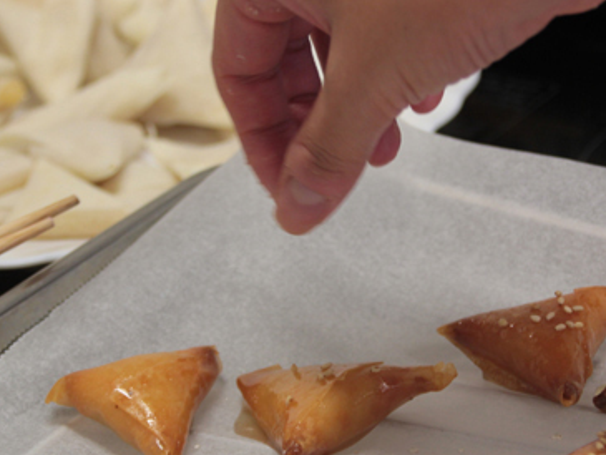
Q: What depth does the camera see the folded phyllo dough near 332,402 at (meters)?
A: 0.387 m
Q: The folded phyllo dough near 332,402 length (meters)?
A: 0.068 m
